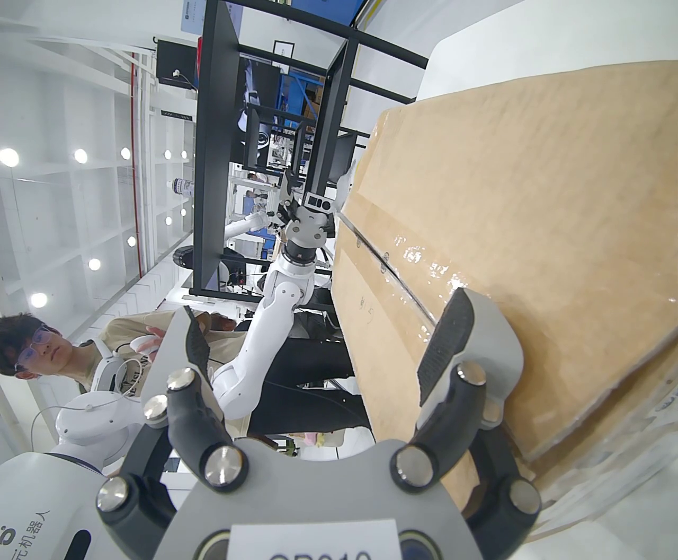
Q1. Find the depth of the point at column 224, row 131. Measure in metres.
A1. 0.795 m

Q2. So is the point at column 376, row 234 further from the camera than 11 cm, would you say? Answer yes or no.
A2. yes

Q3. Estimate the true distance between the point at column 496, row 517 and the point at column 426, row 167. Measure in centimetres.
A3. 16.8 cm

